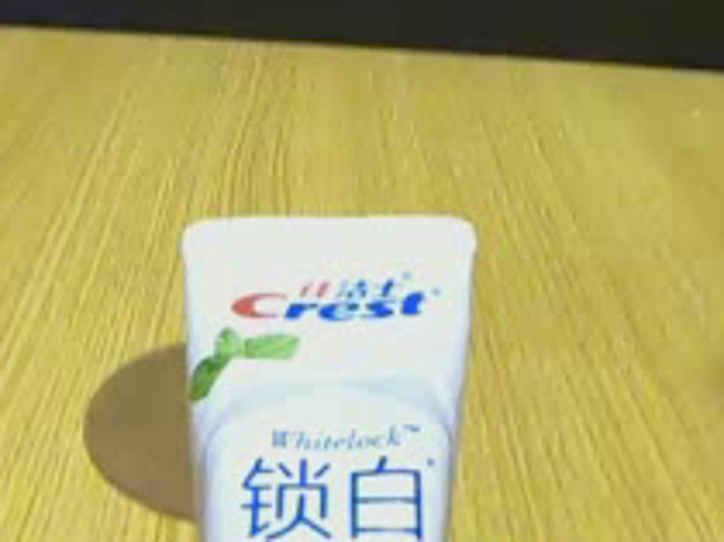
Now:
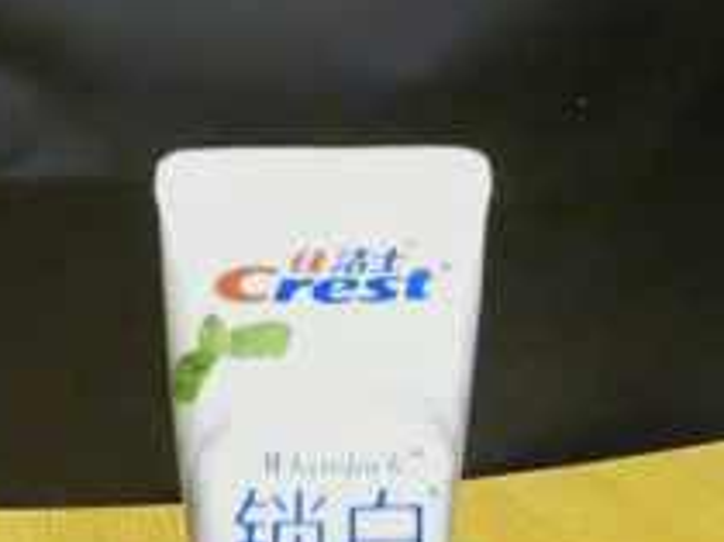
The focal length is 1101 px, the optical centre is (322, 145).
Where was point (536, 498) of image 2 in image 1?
out of view
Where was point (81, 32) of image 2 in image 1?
out of view
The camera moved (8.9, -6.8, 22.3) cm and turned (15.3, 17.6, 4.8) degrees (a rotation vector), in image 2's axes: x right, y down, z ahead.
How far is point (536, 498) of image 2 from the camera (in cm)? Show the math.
In image 1: out of view, so can't triangulate
Estimated depth ≈ 51.7 cm
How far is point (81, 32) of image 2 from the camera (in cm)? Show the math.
In image 1: out of view, so can't triangulate
Estimated depth ≈ 45.6 cm
